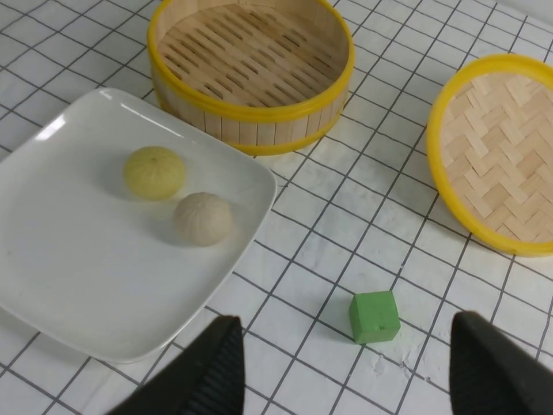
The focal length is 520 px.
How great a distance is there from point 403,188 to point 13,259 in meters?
0.381

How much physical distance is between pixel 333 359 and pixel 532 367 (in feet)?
1.239

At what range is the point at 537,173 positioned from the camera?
56.2cm

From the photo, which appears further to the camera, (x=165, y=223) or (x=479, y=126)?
(x=479, y=126)

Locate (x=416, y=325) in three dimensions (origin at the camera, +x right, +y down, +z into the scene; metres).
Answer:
(0.129, 0.109, 0.471)

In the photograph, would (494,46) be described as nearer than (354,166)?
No

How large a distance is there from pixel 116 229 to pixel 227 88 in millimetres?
200

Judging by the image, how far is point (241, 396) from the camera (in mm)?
113

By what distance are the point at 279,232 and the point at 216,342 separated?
1.374 ft

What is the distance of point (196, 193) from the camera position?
0.493 metres

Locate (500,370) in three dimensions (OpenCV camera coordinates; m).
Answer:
(0.038, 0.028, 0.085)

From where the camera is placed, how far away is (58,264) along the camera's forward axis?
0.481 meters

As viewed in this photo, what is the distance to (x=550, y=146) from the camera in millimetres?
573

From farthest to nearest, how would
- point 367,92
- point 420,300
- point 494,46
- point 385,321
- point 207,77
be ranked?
point 494,46 → point 367,92 → point 207,77 → point 420,300 → point 385,321

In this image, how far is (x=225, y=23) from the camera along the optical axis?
25.42 inches

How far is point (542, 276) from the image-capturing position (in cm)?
50.8

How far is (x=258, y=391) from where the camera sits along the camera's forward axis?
0.431m

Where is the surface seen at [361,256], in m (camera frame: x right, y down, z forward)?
(0.084, 0.048, 0.509)

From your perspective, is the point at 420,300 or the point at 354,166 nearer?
the point at 420,300

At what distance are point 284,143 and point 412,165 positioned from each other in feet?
0.484

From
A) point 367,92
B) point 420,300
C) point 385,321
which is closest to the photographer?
point 385,321

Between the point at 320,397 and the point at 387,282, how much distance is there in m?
0.128

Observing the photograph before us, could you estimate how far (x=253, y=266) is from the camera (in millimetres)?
497
